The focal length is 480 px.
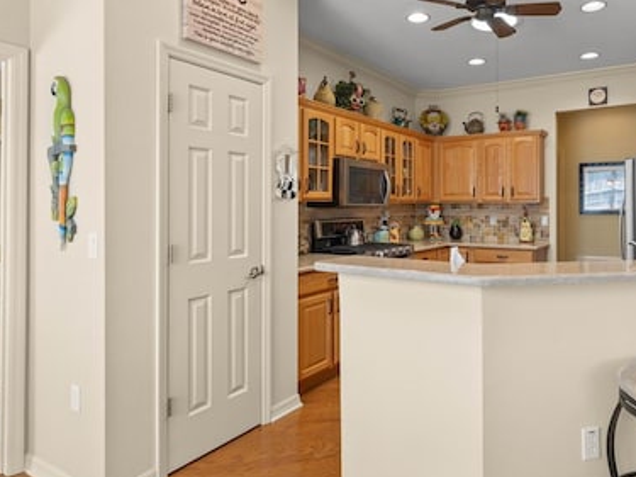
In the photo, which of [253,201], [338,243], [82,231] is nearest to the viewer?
[82,231]

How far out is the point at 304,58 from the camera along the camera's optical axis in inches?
163

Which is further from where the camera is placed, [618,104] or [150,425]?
[618,104]

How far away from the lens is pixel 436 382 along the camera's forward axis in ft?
5.59

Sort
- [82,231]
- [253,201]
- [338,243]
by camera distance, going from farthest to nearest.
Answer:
[338,243] > [253,201] > [82,231]

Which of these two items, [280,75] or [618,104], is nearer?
[280,75]

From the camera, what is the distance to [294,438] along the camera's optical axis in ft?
9.20

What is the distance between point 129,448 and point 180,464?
0.32 metres

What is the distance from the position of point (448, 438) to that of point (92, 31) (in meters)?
2.19

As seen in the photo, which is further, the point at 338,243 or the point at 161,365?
the point at 338,243

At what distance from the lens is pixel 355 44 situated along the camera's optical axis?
416 cm

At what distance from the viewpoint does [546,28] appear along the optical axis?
3.51m

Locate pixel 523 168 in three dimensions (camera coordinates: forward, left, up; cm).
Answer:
(501, -231, 78)

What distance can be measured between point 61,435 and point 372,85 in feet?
13.3

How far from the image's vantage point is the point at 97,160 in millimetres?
2187

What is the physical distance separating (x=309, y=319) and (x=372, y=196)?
1.58m

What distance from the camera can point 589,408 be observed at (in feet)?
5.33

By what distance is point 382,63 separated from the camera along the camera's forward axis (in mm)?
4696

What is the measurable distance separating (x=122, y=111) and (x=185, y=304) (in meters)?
0.96

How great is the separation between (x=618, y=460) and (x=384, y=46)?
3.59m

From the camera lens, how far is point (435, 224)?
5834 mm

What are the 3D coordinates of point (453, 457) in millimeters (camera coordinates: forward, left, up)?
(1682, -485, -760)

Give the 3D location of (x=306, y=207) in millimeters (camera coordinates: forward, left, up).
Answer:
(4314, 78, 285)
